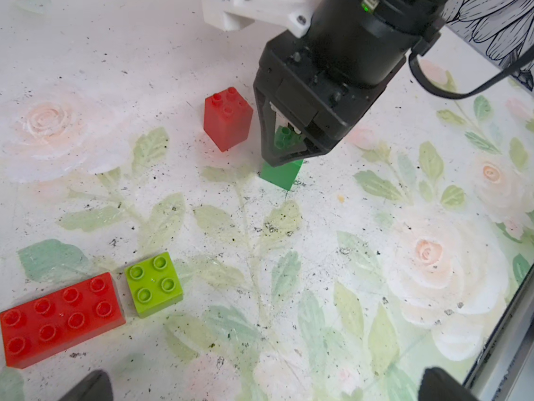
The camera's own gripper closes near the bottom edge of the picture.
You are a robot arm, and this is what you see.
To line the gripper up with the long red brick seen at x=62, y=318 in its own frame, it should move 12.9 cm left and 5.8 cm down.
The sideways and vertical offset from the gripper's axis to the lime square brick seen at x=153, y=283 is 8.0 cm left and 5.2 cm down.
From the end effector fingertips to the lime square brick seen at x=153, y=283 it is 14.5 cm.
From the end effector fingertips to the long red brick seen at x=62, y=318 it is 16.5 cm.
